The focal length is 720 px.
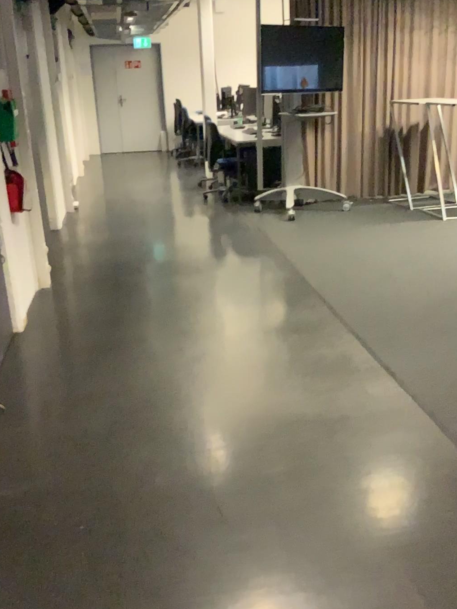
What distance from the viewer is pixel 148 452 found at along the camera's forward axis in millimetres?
2974

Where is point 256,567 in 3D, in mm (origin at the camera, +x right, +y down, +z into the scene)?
(87, 831, 2241)

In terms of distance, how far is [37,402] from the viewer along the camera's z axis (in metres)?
3.47

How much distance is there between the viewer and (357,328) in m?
4.32

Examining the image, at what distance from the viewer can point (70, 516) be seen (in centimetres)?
255

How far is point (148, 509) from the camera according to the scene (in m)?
2.57

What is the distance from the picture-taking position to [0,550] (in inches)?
93.6

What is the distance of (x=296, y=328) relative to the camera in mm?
4348

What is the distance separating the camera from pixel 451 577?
2157 millimetres

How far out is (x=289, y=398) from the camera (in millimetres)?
3415

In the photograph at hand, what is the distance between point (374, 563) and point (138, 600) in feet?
2.43

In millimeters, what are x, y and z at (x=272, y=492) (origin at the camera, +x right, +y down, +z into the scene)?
(166, 703, 2649)

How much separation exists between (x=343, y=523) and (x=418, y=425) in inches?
32.2

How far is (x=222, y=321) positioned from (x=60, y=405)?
1.37 metres

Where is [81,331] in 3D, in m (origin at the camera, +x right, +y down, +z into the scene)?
(-0.91, 0.17, 4.44)
